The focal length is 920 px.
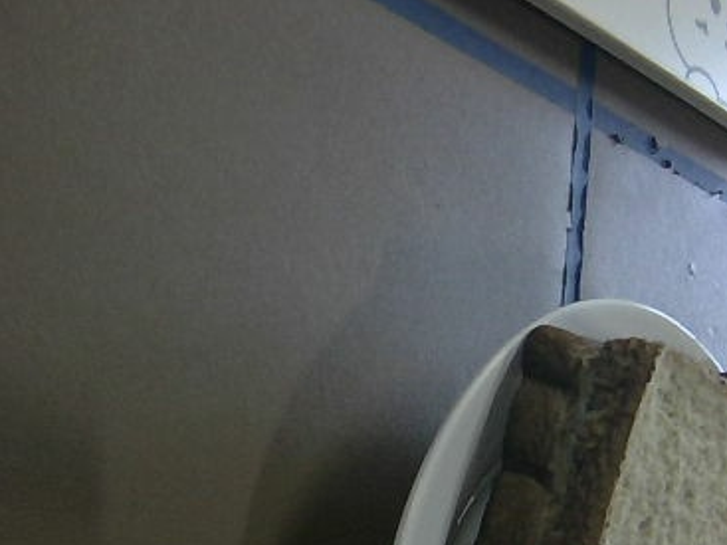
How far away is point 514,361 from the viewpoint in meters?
0.247

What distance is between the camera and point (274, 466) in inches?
9.02

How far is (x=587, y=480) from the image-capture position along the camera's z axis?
0.230 meters

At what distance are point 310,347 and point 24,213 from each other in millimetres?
82

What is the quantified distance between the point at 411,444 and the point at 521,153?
0.108 m

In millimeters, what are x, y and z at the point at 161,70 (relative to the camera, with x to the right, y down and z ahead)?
(-48, -48, 217)

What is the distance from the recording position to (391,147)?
268 millimetres

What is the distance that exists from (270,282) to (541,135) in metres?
0.129

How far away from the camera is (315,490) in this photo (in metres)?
0.237

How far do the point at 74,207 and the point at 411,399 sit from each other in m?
0.113

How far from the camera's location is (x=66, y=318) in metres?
0.195

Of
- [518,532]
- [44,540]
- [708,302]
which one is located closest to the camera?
[44,540]

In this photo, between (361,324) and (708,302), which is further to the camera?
(708,302)

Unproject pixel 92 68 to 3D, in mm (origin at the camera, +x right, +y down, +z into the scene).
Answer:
(-61, -46, 205)

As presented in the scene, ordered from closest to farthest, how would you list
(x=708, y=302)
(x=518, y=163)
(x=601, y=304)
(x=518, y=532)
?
(x=518, y=532) < (x=601, y=304) < (x=518, y=163) < (x=708, y=302)

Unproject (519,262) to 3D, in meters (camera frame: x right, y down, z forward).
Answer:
(0.051, -0.003, 0.304)

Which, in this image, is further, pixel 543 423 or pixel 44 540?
pixel 543 423

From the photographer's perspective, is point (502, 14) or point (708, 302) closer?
point (502, 14)

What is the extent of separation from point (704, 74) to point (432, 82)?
16.9cm

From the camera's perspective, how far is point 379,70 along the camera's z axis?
26.7cm

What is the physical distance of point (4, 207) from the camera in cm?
18.8

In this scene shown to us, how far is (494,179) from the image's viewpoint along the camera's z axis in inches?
11.77

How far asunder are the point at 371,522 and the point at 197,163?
0.107 metres
